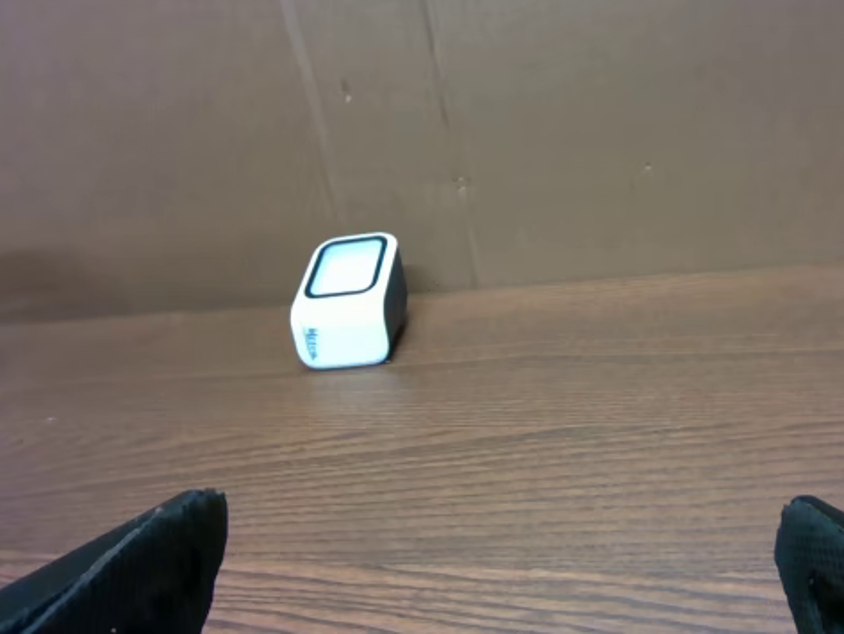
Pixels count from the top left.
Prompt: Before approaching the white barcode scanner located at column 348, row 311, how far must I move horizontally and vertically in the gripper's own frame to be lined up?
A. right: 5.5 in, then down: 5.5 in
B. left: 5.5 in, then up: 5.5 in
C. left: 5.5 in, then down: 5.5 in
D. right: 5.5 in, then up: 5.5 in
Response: C

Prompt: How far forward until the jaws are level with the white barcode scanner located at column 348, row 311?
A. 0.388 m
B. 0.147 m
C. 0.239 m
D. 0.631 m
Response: A

